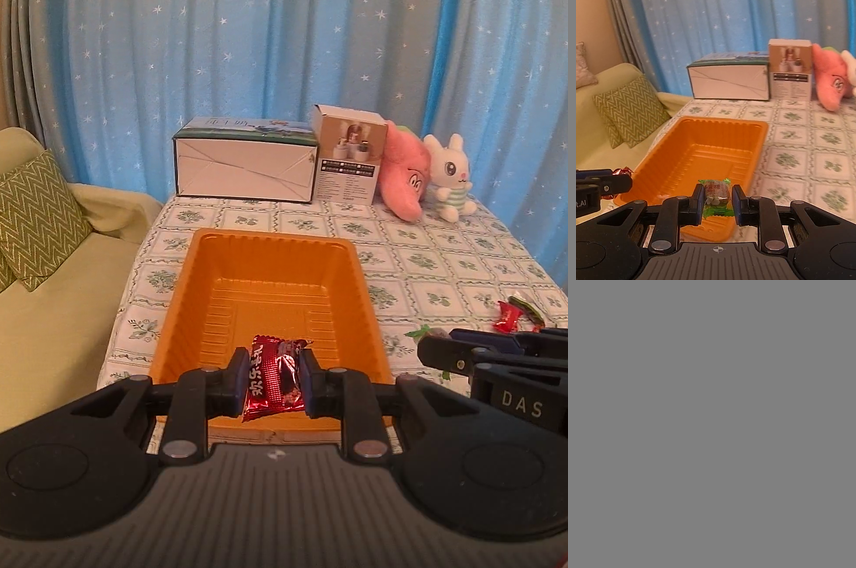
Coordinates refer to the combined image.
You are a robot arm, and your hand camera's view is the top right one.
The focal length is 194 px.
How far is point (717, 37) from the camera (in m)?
0.922
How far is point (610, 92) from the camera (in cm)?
111.6
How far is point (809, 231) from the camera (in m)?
0.061
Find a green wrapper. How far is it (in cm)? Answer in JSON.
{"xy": [716, 193], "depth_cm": 13.5}
